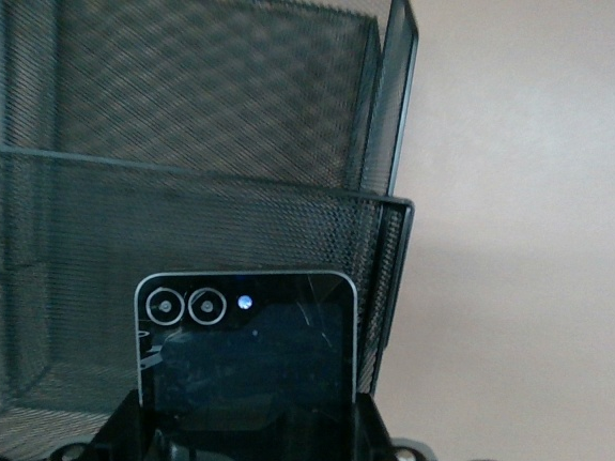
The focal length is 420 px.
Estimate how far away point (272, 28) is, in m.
0.32
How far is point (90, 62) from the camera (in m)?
0.32
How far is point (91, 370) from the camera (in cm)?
36.7
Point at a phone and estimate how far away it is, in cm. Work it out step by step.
Location: (247, 353)
Edge pixels: (139, 390), (354, 386)
Span in the image = sqrt((354 - 139)**2 + (390 - 386)**2) = 215 px
Real span ~ 7.5 cm
Depth = focal length * real span / span in the image = 420 * 7.5 / 215 = 14.7 cm
